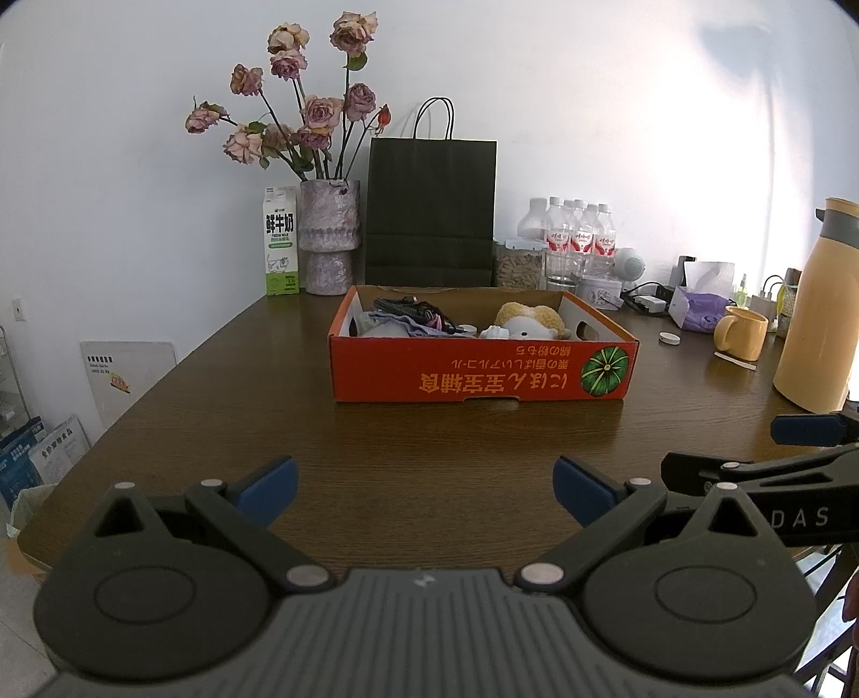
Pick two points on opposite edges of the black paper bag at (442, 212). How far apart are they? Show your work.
Actual span: about 25.4 cm
Endpoints: (366, 211), (494, 213)
Span in the image = sqrt((494 - 366)^2 + (213 - 211)^2) = 128 px
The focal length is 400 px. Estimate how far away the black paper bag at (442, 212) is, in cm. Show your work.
Depth = focal length * actual span / span in the image = 400 * 25.4 / 128 = 79.4 cm
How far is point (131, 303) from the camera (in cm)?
92.1
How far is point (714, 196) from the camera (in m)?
0.833
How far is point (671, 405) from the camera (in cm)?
41.7
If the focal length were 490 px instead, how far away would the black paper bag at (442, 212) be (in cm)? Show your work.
Depth = focal length * actual span / span in the image = 490 * 25.4 / 128 = 97.2 cm
